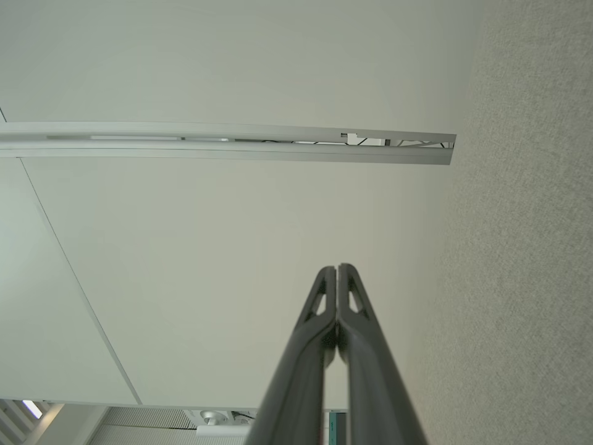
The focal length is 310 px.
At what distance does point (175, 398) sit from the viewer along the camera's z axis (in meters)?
1.13

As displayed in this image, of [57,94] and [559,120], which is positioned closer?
[559,120]

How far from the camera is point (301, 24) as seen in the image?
1.959 feet

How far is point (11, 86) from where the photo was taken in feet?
2.42

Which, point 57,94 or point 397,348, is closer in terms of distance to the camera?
point 57,94

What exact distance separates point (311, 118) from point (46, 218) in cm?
73.9

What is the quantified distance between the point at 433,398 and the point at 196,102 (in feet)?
2.29

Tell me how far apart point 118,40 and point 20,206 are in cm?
52.1

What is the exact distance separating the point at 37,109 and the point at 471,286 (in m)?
0.94

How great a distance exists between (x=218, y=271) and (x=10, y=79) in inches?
24.24

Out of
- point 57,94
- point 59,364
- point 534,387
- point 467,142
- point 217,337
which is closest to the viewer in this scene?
point 534,387

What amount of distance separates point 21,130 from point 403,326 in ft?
3.56

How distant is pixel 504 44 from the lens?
0.26 meters

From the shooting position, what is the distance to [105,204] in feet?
2.70

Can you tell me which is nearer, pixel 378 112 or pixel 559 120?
pixel 559 120

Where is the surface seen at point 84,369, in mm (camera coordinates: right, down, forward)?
(-740, 514, 1102)

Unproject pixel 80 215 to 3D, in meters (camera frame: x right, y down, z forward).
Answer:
(-0.550, -0.016, 0.847)

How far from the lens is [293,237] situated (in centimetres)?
78.7

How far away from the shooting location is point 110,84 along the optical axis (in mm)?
704

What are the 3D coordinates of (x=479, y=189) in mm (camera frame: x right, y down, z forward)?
(175, -32, 275)

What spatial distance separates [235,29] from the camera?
24.43 inches

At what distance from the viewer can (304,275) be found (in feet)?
2.73

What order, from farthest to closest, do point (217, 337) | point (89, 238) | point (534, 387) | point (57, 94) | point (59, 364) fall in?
point (59, 364) > point (217, 337) > point (89, 238) > point (57, 94) > point (534, 387)
